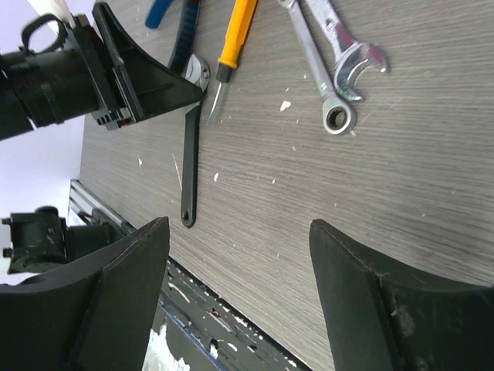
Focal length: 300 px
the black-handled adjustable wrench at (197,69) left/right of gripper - Left.
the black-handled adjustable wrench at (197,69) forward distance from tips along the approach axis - 228 millimeters.
